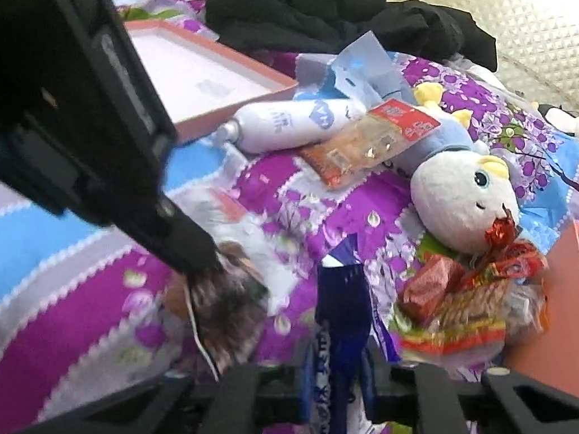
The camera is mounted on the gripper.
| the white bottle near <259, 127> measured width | 5.9 cm |
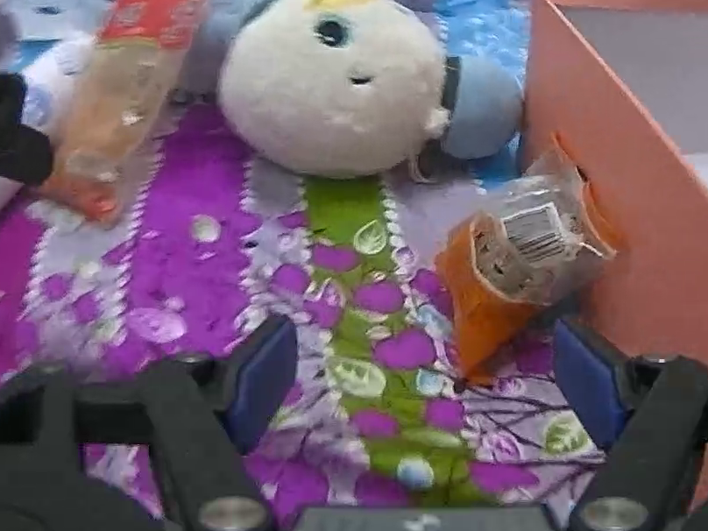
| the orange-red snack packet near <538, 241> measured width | 5.3 cm |
